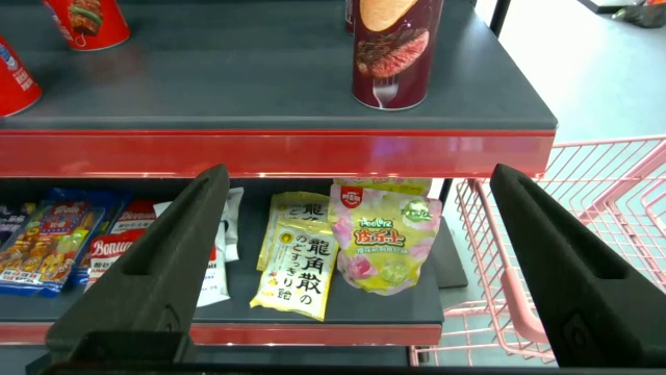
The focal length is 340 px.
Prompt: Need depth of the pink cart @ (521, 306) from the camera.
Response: 37.1 cm

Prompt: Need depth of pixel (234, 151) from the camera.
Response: 27.6 cm

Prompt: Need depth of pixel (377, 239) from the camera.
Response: 53.6 cm

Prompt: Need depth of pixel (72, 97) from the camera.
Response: 30.3 cm

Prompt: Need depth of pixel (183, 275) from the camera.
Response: 8.9 cm

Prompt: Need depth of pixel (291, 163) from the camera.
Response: 27.8 cm

